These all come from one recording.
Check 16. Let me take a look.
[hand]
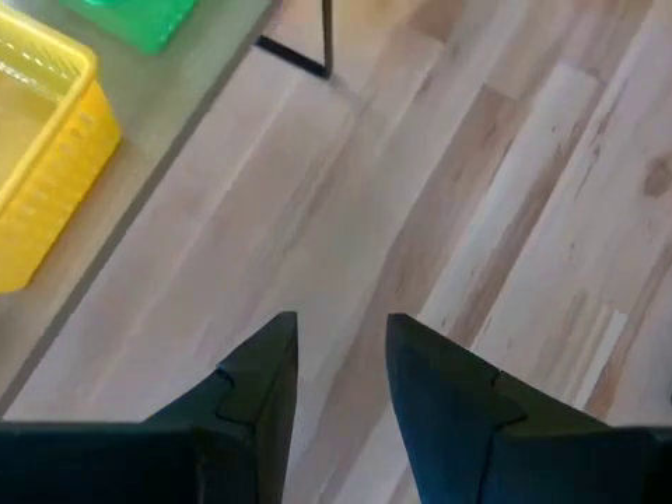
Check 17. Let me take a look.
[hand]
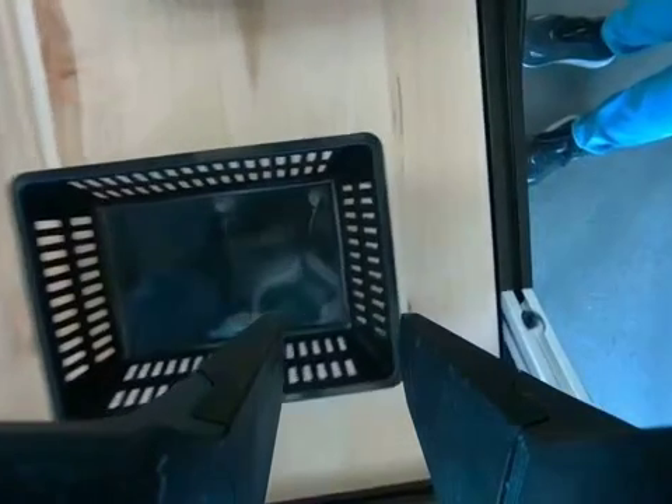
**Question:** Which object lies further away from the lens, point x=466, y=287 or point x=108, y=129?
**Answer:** point x=466, y=287

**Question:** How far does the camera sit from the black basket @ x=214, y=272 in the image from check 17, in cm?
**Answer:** ~24.5 cm

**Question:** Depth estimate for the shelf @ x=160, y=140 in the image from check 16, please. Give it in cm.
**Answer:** ~21.6 cm

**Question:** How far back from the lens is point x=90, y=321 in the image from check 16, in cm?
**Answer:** ~34.2 cm

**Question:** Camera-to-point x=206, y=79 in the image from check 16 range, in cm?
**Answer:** ~22.2 cm

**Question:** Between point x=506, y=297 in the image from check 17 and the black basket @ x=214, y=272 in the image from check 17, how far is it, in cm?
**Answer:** ~16.9 cm

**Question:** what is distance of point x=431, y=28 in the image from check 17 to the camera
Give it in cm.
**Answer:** ~25.0 cm

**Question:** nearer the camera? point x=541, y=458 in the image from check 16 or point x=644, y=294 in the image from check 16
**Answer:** point x=541, y=458 in the image from check 16

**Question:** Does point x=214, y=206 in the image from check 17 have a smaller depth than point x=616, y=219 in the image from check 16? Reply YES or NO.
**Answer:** YES

